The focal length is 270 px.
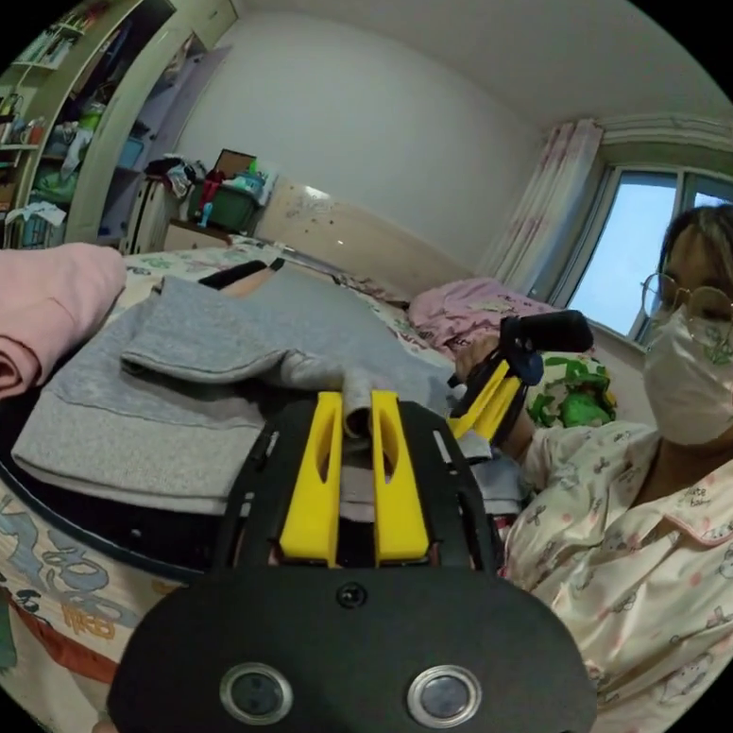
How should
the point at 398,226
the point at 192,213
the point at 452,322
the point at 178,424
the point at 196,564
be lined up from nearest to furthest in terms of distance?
the point at 196,564, the point at 178,424, the point at 452,322, the point at 192,213, the point at 398,226

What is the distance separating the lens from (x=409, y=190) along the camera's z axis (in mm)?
2697

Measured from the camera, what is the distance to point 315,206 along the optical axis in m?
2.65

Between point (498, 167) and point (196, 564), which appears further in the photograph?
point (498, 167)

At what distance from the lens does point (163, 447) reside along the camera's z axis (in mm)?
192

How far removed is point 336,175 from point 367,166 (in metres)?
0.36

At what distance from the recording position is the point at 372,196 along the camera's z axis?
2702 millimetres

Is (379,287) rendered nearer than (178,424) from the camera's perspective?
No

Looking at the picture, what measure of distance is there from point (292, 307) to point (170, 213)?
8.374 ft

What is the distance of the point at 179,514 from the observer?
16.1cm

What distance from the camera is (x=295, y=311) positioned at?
32.25 inches

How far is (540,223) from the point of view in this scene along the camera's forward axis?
7.041 feet

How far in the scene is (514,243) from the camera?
2.46m

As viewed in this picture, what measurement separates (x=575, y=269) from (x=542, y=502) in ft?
9.45

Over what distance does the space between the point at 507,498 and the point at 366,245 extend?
296.2cm

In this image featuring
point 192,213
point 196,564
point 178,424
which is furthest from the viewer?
point 192,213

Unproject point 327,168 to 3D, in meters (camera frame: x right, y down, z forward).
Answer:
(-0.422, -2.233, 2.528)

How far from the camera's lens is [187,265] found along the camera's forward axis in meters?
0.82

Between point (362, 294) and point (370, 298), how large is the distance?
0.288ft

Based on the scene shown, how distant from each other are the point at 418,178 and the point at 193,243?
97.63 inches

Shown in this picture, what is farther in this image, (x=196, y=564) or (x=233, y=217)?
(x=233, y=217)

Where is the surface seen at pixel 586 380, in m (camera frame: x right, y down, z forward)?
(1.131, 0.047, 1.098)

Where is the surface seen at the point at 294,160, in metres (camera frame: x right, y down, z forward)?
(-0.788, -2.342, 2.441)
